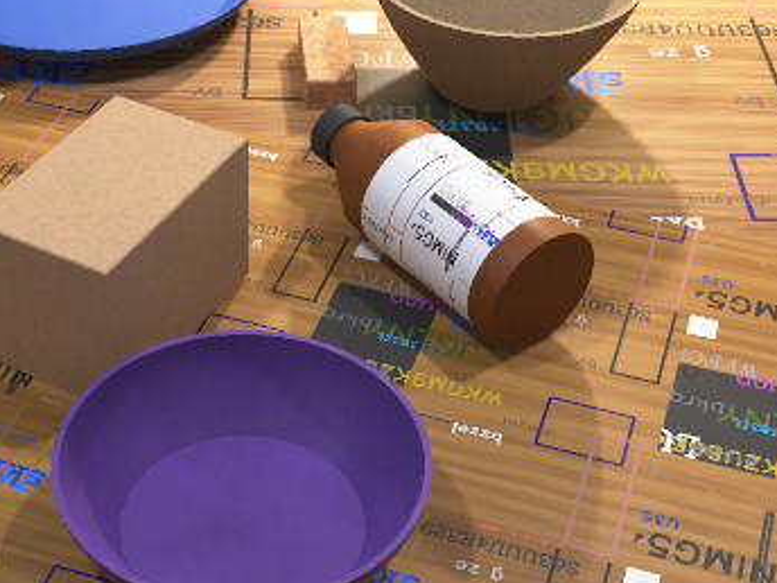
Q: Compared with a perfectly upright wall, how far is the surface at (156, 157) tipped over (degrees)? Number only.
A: 90
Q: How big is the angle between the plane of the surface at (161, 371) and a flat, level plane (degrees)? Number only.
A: 69
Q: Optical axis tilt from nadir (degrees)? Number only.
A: 50
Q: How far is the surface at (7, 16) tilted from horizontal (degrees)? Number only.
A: 0
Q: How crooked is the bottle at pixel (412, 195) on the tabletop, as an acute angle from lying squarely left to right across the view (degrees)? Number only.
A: 52
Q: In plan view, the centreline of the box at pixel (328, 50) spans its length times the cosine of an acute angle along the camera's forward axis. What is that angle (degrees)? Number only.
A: 9
